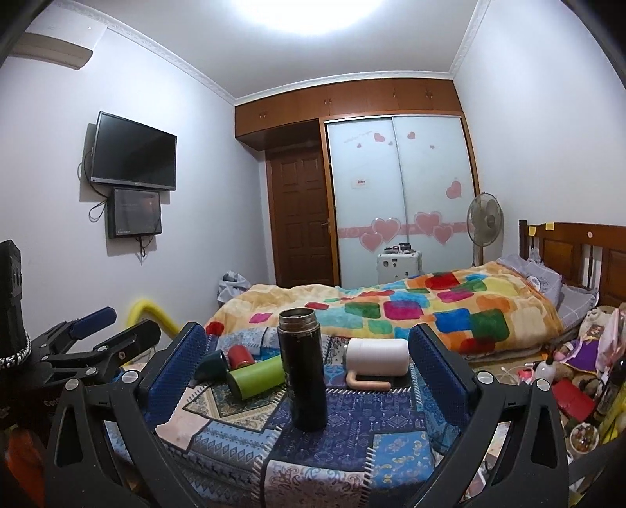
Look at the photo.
Operator: I want to know how far the spot at column 377, row 214 is from the camera.
Robot: Roughly 7.3ft
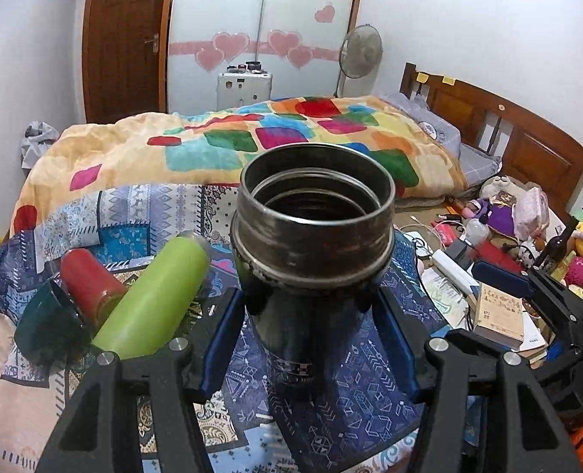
Operator: I want to know how far the spot at column 277, row 188 is from the camera.
Robot: Roughly 0.4ft
